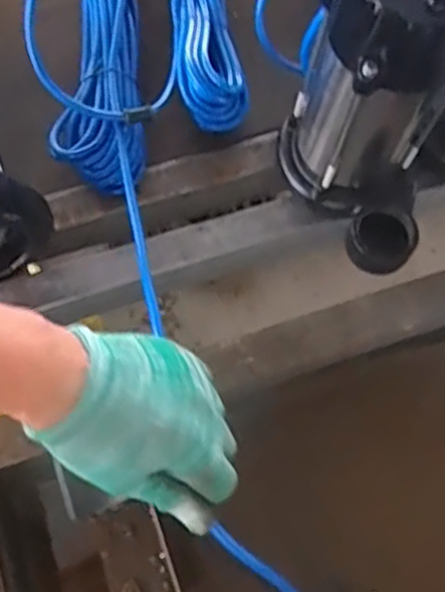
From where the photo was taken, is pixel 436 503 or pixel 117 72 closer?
pixel 117 72

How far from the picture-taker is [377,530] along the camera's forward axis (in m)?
0.821

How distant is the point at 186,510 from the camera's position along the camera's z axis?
411mm

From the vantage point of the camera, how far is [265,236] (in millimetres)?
595

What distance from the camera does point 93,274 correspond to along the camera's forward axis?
1.886 feet

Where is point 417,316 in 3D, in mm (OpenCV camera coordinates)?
(163, 17, 577)

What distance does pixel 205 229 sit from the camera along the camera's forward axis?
0.594 m

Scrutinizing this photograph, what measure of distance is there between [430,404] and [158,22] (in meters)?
0.556

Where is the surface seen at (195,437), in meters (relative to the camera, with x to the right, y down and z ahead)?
(-0.015, 0.080, 0.385)

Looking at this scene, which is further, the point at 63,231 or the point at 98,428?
the point at 63,231

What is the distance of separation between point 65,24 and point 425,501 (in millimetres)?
662

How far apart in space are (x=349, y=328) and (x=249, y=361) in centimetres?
8.8

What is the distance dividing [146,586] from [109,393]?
0.197 m

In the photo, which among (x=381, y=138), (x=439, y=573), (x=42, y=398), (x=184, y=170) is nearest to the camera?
(x=42, y=398)

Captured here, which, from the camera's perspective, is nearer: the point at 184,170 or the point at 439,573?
the point at 184,170

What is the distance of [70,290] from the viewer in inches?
22.54

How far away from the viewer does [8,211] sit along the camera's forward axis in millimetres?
490

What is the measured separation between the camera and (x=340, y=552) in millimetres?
821

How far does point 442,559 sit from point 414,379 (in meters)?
0.206

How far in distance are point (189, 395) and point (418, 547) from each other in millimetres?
530

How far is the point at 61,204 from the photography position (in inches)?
23.27

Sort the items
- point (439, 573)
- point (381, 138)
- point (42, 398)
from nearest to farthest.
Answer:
1. point (42, 398)
2. point (381, 138)
3. point (439, 573)

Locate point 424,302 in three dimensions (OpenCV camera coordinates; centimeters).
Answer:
(16.9, 0.5, 57.7)
